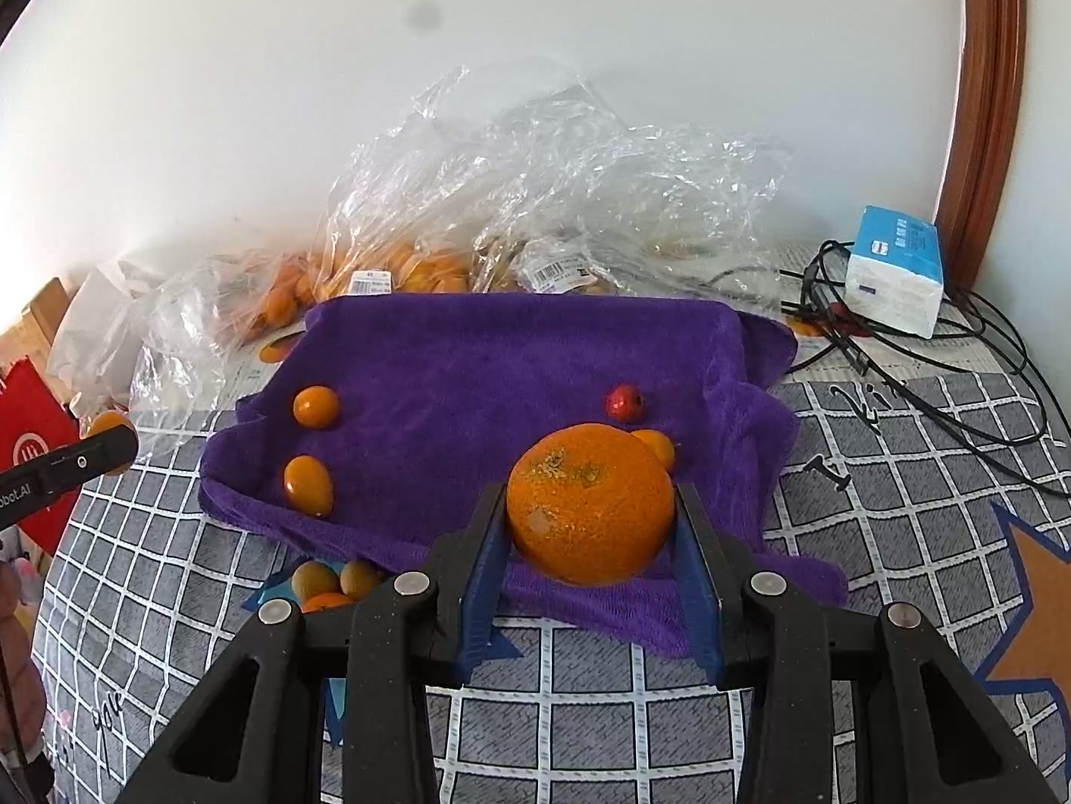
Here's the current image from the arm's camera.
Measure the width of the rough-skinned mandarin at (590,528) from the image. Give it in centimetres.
3.9cm.
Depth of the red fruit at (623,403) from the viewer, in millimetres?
274mm.
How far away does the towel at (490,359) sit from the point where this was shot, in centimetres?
33.8cm.
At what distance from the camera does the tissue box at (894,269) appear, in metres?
0.312m.
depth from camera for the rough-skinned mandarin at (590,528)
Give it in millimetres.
96mm.
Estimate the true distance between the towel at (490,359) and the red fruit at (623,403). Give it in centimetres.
11.6cm.
